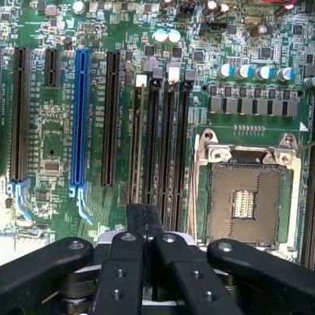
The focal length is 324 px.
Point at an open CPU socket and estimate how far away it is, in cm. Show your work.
Pixel: (246, 196)
Opposite edges: (207, 191), (297, 195)
Span in the image = √((297 − 207)² + (195 − 191)²) = 90 px
Physical span ≈ 6.4 cm
Distance from the camera = focal length × physical span / span in the image = 324 × 6.4 / 90 = 23.0 cm
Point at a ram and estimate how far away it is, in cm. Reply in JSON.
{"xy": [139, 143], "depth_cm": 22.0}
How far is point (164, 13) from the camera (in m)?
0.217
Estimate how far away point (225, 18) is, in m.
0.216
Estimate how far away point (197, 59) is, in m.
0.218
